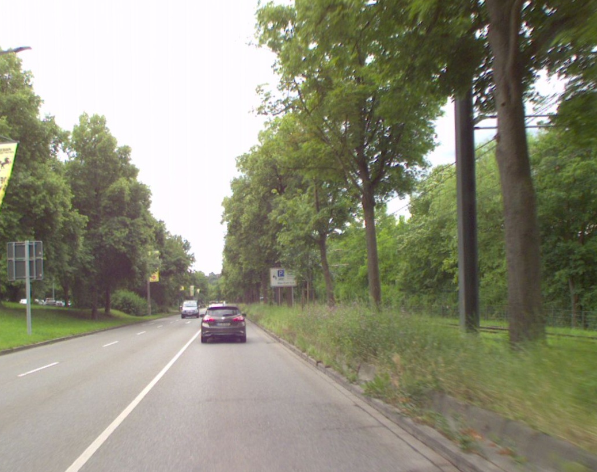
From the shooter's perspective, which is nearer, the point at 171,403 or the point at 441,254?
the point at 171,403

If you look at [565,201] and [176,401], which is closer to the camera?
[176,401]

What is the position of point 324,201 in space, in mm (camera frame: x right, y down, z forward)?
(1002, -1507, 26516)

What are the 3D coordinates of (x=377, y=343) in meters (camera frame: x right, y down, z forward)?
(1.33, 1.91, 10.08)

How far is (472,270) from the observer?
14170mm

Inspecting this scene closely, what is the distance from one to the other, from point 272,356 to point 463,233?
5.75 metres

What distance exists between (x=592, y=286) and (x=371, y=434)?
2928cm

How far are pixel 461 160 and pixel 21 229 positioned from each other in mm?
26885

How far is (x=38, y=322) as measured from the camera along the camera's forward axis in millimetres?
31775

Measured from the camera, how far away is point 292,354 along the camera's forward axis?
51.9 ft

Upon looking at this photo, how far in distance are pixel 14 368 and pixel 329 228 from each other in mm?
15557

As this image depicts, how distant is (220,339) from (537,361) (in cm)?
1736

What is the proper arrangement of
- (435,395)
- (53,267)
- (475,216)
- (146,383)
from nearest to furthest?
(435,395)
(146,383)
(475,216)
(53,267)

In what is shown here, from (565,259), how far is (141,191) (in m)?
30.0

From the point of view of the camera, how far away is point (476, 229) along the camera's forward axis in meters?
14.2

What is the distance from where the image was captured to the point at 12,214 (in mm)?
31182

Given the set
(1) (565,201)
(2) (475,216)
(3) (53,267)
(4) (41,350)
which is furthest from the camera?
(3) (53,267)

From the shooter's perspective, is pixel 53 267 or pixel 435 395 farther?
pixel 53 267

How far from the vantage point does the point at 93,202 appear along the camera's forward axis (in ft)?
142

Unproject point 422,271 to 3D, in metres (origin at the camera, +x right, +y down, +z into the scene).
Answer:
(11.67, 3.67, 57.35)

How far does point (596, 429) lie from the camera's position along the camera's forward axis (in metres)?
4.47

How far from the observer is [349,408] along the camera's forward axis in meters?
7.96

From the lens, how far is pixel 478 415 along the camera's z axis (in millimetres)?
5856
